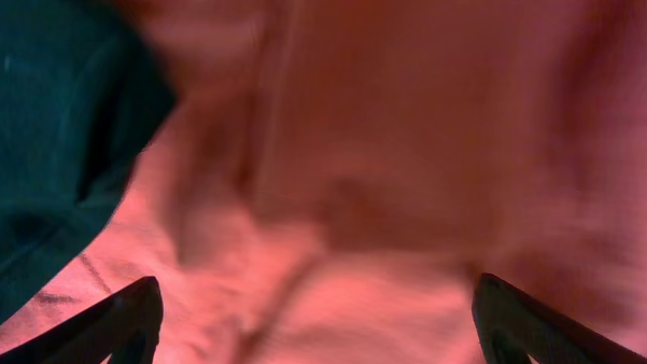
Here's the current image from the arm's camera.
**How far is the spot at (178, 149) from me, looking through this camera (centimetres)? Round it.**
Approx. 11 cm

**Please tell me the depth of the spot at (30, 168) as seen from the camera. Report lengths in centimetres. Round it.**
Approx. 11 cm

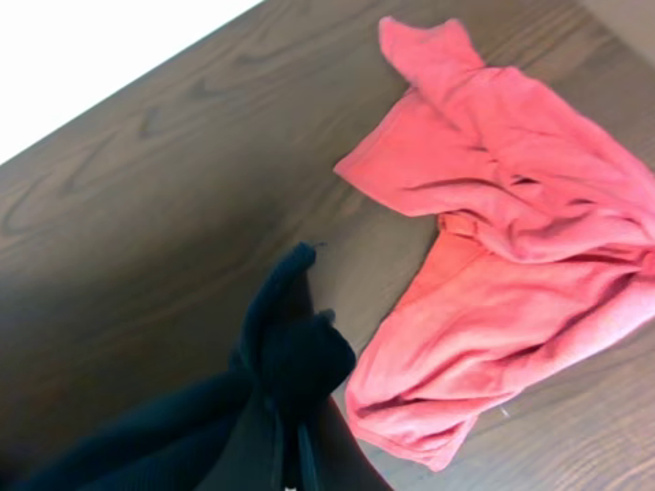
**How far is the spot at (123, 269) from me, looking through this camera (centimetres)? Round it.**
Approx. 54 cm

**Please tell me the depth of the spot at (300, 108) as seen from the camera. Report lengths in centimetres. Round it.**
Approx. 57 cm

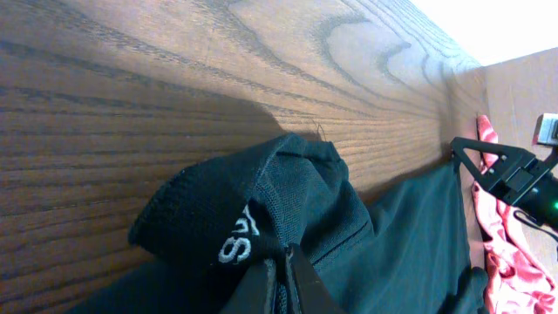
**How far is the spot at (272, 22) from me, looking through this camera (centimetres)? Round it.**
Approx. 18 cm

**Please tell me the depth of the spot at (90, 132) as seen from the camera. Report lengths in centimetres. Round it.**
Approx. 10 cm

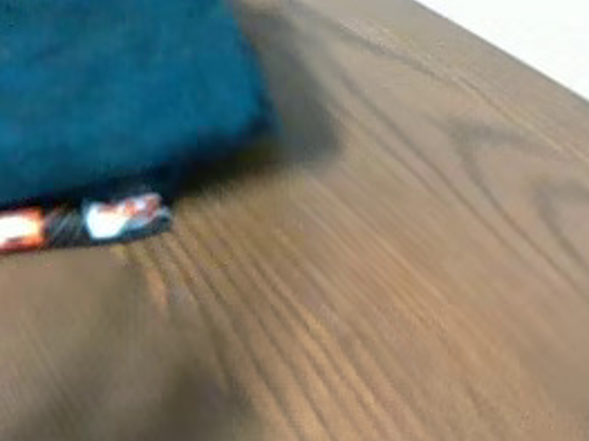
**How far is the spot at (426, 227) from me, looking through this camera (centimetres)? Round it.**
Approx. 48 cm

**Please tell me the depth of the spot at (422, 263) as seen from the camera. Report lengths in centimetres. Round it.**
Approx. 46 cm

